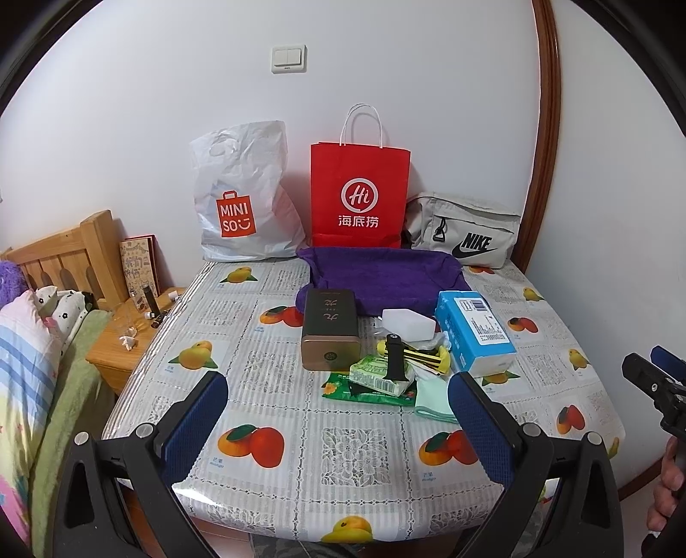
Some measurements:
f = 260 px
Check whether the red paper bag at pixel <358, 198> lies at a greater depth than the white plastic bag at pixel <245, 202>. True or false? True
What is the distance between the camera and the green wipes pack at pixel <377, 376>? 0.316 m or so.
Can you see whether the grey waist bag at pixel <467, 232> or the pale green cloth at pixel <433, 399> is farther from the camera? The grey waist bag is further away.
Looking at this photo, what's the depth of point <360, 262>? Close to 0.619 m.
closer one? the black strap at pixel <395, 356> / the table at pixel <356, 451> The table is closest.
